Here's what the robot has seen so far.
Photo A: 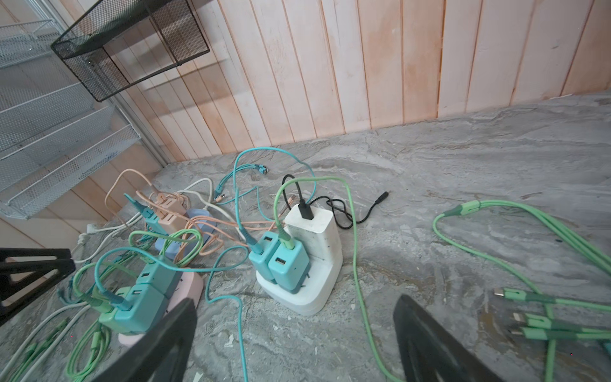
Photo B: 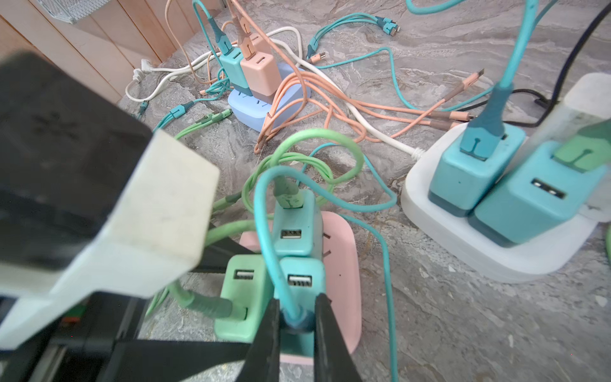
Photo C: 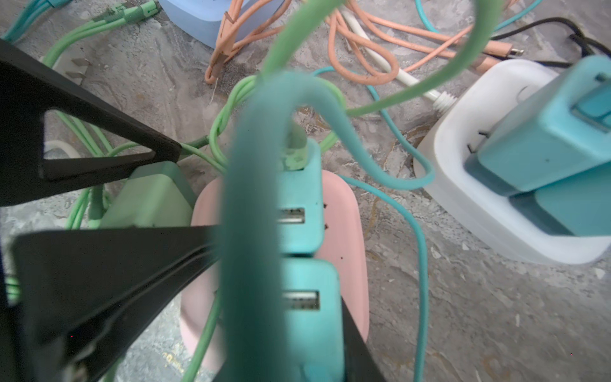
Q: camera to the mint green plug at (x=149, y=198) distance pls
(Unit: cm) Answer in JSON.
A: {"answer_cm": 10.5}
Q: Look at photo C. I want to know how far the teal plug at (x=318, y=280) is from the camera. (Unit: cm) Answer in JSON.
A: {"answer_cm": 6.4}
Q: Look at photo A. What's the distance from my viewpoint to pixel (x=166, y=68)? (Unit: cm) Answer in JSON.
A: {"answer_cm": 49.7}
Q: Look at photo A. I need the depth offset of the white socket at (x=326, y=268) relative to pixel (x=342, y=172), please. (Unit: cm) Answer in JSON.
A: {"answer_cm": -16.6}
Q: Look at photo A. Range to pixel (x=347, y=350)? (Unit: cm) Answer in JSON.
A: {"answer_cm": 21.6}
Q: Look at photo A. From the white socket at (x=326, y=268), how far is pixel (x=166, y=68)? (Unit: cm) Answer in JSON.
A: {"answer_cm": 53.7}
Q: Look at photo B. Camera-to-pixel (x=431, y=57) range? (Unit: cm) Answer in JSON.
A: {"answer_cm": 27.6}
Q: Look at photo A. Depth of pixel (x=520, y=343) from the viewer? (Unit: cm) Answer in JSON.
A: {"answer_cm": 17.9}
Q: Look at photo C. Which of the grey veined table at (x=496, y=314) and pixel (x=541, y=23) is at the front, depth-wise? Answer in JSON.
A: {"answer": "grey veined table at (x=496, y=314)"}
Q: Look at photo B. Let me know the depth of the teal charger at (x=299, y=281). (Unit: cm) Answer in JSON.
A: {"answer_cm": 10.5}
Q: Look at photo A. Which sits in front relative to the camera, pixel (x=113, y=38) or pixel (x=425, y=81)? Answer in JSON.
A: {"answer": "pixel (x=425, y=81)"}
